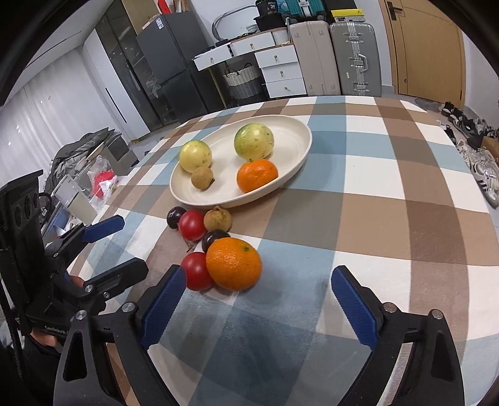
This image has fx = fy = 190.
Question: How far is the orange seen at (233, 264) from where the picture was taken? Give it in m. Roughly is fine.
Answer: 0.12 metres

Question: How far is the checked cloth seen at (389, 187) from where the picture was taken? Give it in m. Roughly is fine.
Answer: 0.16 metres

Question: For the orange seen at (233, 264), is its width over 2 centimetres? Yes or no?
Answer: yes

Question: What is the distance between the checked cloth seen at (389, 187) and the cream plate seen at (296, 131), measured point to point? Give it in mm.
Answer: 147 millimetres

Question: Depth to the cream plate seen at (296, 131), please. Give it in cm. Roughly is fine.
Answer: 24 centimetres

